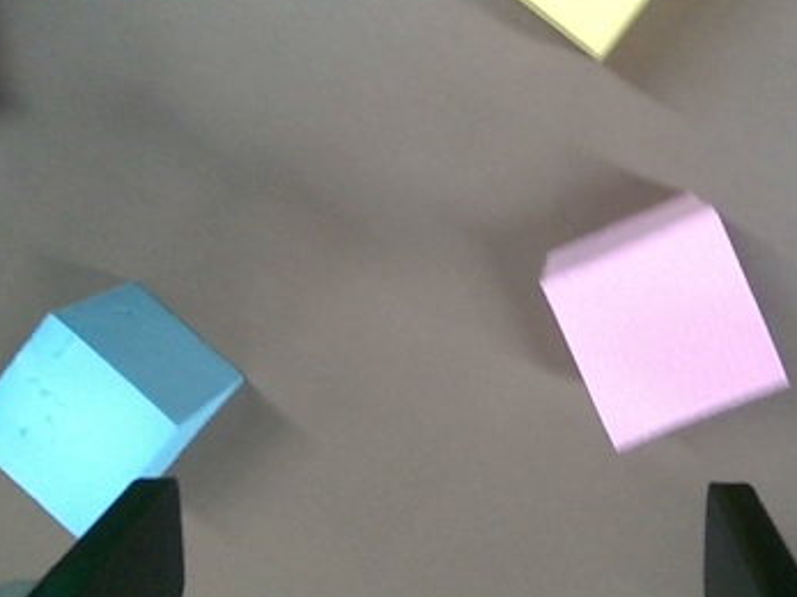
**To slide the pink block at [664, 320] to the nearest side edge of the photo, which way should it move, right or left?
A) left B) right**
B) right

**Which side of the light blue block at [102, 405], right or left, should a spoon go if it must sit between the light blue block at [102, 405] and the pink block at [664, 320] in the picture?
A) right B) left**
A) right

